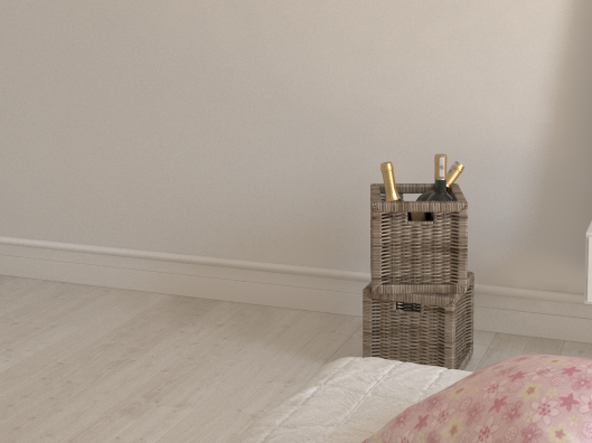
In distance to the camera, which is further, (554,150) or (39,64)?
(39,64)

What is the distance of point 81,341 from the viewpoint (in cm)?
334

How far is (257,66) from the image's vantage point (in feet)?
11.3

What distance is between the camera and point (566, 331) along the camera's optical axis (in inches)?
128

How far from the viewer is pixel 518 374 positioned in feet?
4.26

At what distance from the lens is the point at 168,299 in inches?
147

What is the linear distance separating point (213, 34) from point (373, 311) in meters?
1.20

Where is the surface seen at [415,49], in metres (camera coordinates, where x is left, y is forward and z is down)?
(-0.40, 3.23, -0.57)

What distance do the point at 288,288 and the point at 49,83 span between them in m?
1.21

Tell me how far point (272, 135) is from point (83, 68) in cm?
81

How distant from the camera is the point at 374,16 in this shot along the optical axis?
10.7 feet

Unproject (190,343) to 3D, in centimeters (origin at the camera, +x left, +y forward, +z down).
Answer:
(34, 330, 39)

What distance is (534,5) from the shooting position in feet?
9.99

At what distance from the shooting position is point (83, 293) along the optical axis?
3825mm

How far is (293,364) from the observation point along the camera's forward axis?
3111 millimetres

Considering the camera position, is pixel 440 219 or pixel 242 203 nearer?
pixel 440 219

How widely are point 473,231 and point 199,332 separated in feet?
3.20

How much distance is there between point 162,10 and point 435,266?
4.70 feet

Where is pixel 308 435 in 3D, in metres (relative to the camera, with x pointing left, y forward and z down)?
(-0.02, 1.48, 0.31)

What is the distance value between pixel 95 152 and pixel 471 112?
1465 millimetres

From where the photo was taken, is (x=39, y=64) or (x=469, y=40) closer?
(x=469, y=40)

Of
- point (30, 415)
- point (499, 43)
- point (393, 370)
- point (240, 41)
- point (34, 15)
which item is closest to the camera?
point (393, 370)

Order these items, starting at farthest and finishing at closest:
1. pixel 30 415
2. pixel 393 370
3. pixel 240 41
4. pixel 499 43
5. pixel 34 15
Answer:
pixel 34 15 > pixel 240 41 > pixel 499 43 > pixel 30 415 > pixel 393 370
